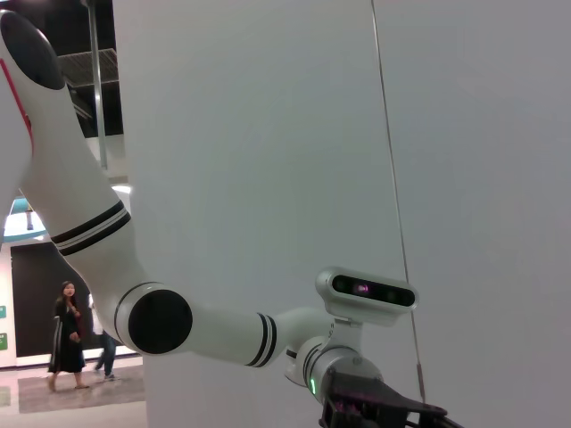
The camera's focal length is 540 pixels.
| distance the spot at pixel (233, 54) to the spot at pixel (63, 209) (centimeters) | 47 |
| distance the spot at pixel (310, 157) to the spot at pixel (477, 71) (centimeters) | 26 |
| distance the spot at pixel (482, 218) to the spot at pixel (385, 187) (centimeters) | 14 |
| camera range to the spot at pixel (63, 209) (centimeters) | 43 |
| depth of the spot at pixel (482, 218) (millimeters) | 761 |
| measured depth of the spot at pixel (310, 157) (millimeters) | 796 |
